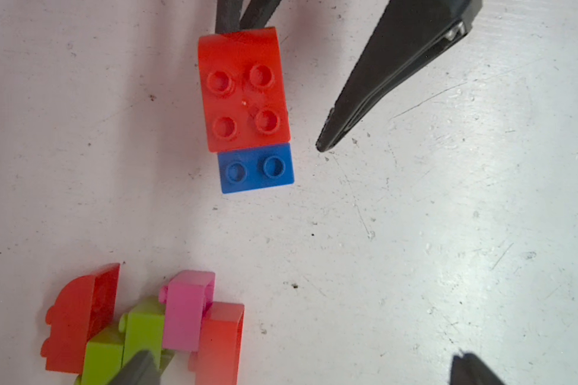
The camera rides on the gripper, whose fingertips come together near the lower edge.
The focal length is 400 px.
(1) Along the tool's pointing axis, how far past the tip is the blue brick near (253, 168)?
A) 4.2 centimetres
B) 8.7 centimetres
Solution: B)
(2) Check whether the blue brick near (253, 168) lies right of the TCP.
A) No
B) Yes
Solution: A)
